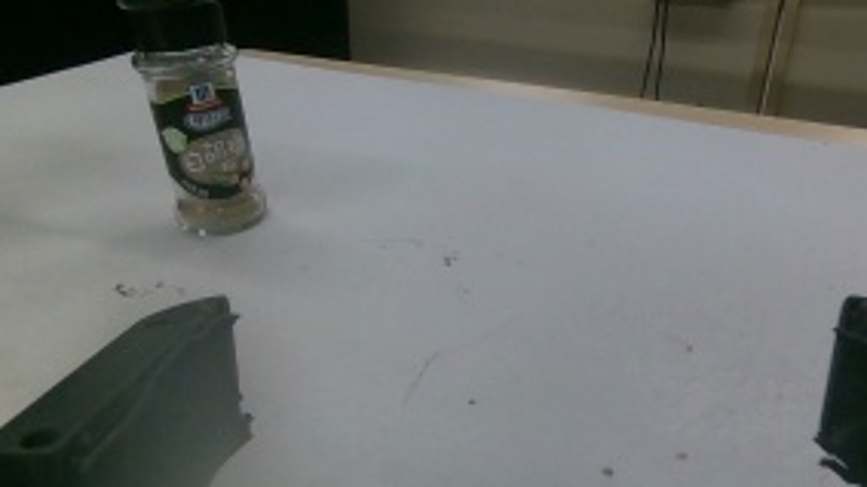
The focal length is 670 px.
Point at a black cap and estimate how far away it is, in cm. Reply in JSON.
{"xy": [173, 4], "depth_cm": 25.7}
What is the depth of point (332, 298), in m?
0.257
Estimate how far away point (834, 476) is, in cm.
17.7
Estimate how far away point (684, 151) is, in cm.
37.9
